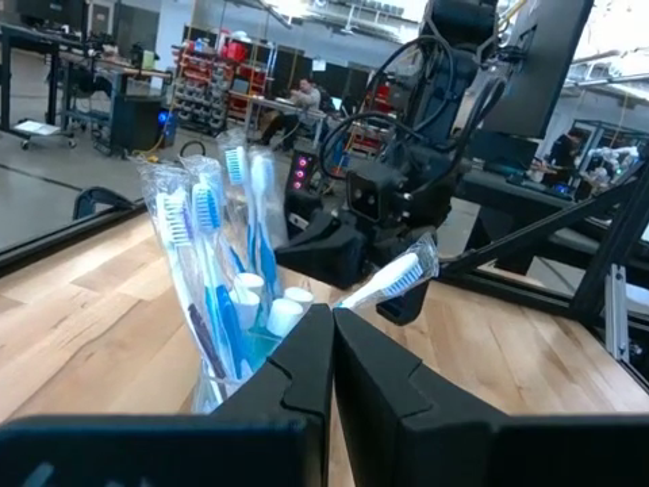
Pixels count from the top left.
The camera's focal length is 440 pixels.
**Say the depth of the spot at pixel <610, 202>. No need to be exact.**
0.70 metres

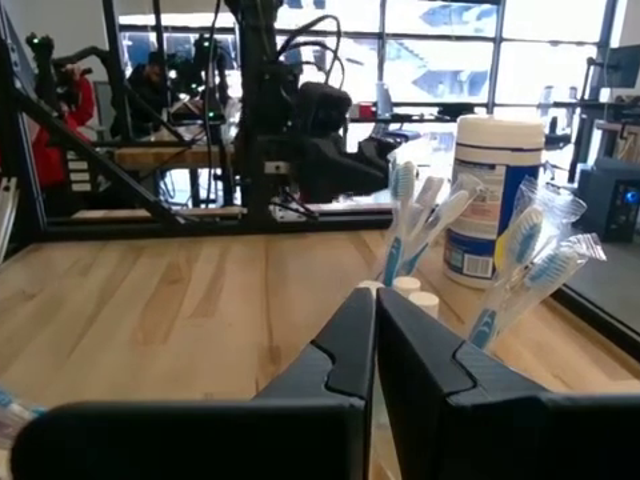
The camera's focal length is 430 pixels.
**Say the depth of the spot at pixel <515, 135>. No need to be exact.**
0.50 metres

